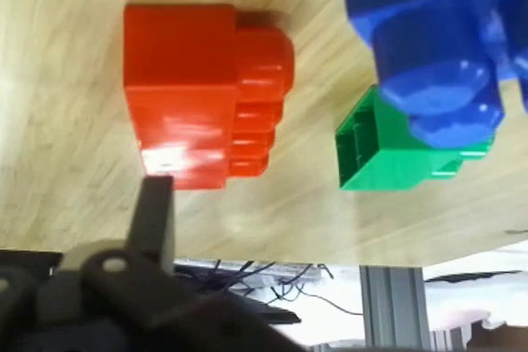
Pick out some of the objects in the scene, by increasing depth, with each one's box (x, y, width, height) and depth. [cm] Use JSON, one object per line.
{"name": "red toy block", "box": [124, 5, 170, 184], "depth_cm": 21.8}
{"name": "green toy block", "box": [335, 86, 156, 105], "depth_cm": 28.7}

